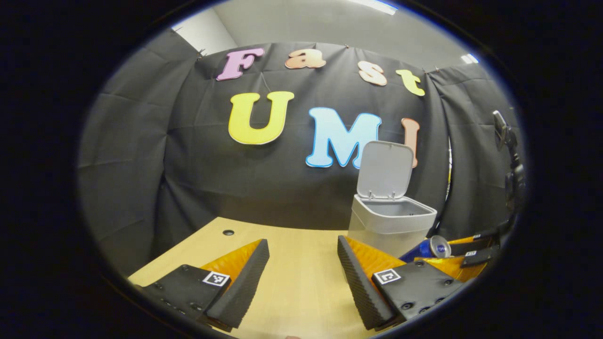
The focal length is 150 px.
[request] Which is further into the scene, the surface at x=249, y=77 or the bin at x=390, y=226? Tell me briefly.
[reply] The surface at x=249, y=77, I'd say.
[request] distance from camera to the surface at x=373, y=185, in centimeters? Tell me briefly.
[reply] It's roughly 49.3 cm from the lens.
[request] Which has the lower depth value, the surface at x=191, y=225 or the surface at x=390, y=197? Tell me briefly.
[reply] The closer one is the surface at x=390, y=197.
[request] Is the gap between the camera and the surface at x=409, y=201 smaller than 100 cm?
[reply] yes
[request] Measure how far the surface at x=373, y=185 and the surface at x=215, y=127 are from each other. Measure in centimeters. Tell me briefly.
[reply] roughly 86.7 cm
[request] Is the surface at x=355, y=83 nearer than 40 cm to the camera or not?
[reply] no
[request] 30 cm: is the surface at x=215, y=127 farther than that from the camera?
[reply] yes
